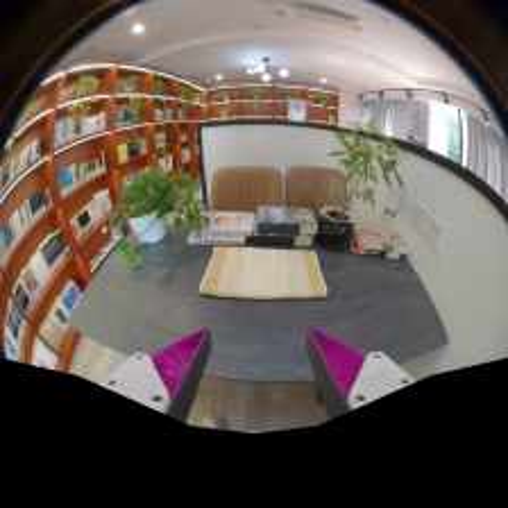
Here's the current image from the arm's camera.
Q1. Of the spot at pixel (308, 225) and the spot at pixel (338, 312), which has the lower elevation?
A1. spot at pixel (338, 312)

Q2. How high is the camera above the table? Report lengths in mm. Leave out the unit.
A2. 397

